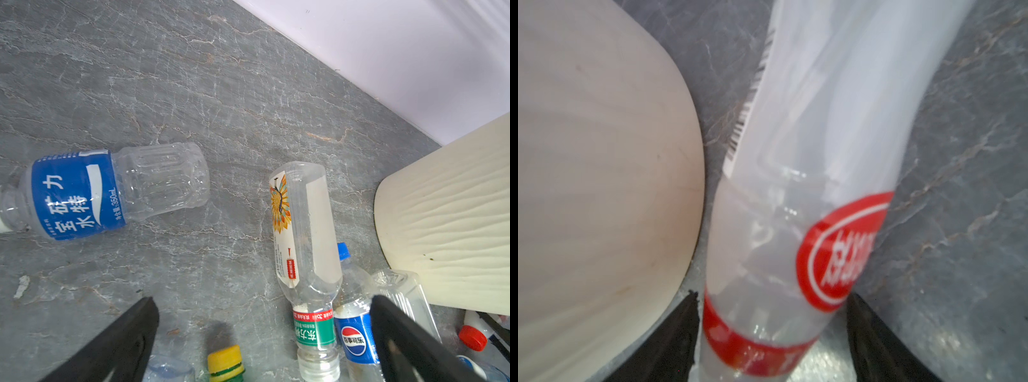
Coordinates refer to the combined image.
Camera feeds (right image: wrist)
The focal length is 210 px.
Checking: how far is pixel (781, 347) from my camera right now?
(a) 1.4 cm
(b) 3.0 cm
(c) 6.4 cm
c

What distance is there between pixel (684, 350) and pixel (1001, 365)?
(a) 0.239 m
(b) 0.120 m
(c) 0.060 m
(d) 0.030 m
b

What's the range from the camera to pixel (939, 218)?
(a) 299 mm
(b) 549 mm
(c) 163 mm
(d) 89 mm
d

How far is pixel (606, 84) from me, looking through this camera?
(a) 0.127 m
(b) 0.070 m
b

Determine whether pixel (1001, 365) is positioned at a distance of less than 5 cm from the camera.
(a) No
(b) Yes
a

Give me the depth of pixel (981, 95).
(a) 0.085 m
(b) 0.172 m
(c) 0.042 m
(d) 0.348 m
a

